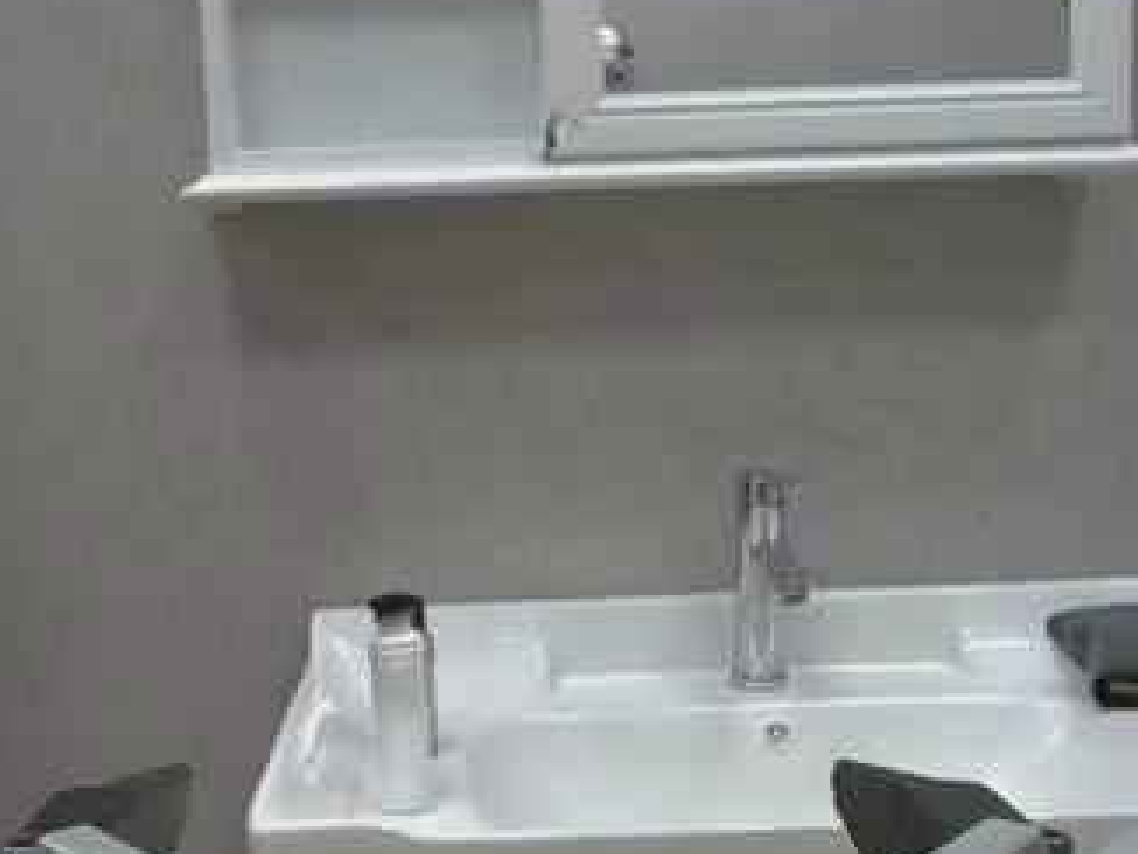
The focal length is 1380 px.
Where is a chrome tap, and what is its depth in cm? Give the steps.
Position in the image: (768, 586)
Edge pixels: (766, 692), (775, 475)
Span in the image = √((775 - 766)² + (692 - 475)²) = 217 px
Real span ≈ 18.9 cm
Depth = focal length · real span / span in the image = 1380 · 18.9 / 217 = 120.2 cm
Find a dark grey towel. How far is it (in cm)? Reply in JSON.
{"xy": [1132, 649], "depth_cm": 109.9}
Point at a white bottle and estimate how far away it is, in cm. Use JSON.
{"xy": [404, 673], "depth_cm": 90.0}
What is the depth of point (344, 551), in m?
1.23
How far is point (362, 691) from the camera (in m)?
1.19
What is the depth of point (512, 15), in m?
1.19
